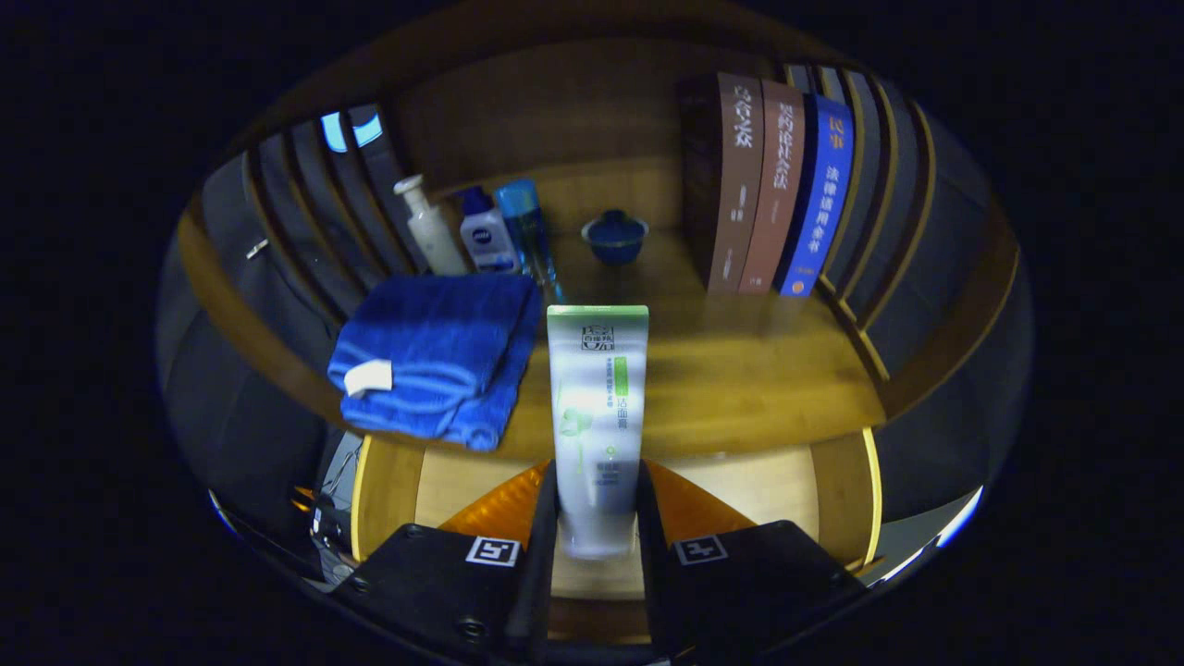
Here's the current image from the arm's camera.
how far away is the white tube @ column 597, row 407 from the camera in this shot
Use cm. 11
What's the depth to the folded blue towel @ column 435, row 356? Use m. 0.18
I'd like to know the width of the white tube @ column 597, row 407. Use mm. 33
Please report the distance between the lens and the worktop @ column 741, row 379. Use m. 0.21
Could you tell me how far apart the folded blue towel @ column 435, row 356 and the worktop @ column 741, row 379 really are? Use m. 0.22
